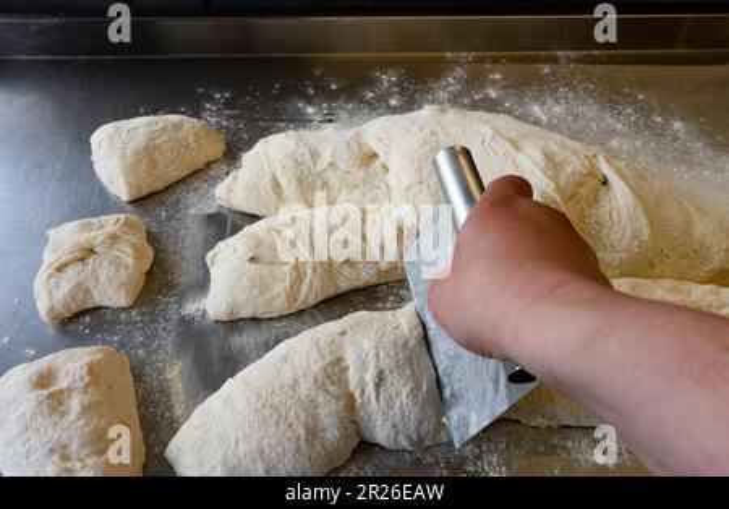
Query: What is the distance between the spot at 376,7 and the scraper handle at pixel 465,201, measured point to point? [inches] Just the number.
Result: 14.5
Query: From the camera, how far is the bench scraper at pixel 451,360? [inches] Just the number.
Result: 22.5
Query: How far away from the viewer does the ball of dough at pixel 151,153 sit? [inches] Just the number.
Result: 28.0
Query: farther from camera: the spot at 274,299 or the scraper handle at pixel 465,201?
Result: spot at 274,299
Query: Range to the spot at 376,7? [inches] Just the number.
Result: 32.8
Query: Which is the more faraway one, the spot at 608,368 or the spot at 647,125?
Result: spot at 647,125
